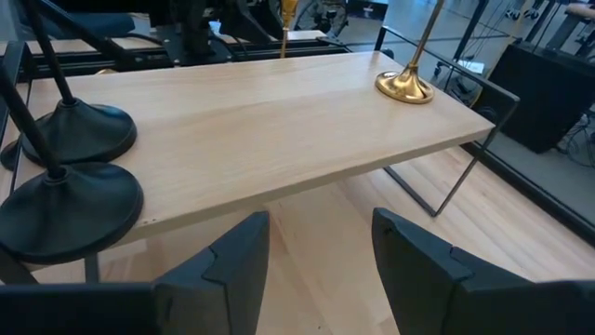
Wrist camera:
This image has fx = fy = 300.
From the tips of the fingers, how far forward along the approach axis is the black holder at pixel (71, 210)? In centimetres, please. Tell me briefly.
Estimated 4.2cm.
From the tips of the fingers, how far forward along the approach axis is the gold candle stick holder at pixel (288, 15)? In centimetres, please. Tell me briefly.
Estimated 38.6cm.
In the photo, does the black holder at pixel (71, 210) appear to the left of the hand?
Yes.
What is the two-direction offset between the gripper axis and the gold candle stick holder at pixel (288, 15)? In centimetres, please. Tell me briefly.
Move 2.1cm left and 11.1cm up.
